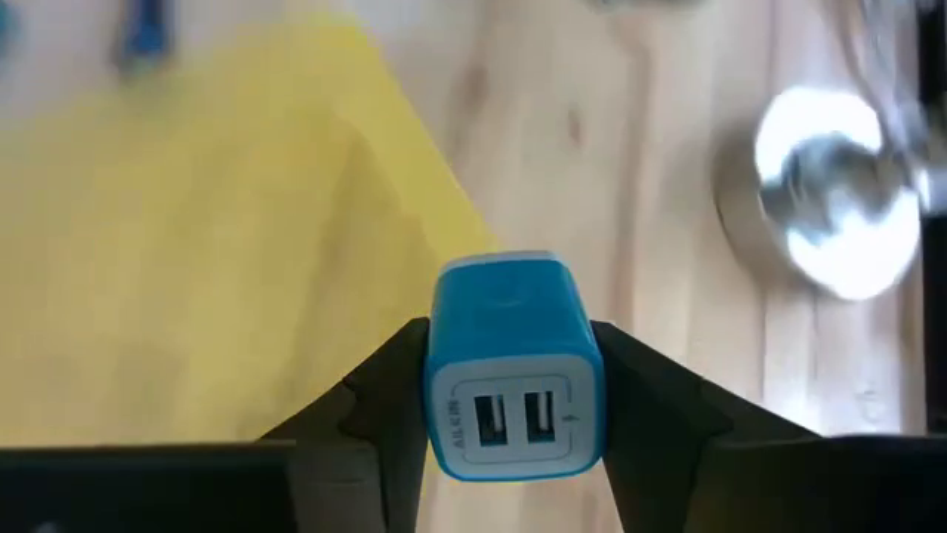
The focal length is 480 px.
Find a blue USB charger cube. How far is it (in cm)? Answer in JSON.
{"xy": [512, 367], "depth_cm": 8.0}
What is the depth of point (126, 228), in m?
0.231
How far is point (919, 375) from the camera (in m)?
0.325
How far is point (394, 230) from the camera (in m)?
0.262
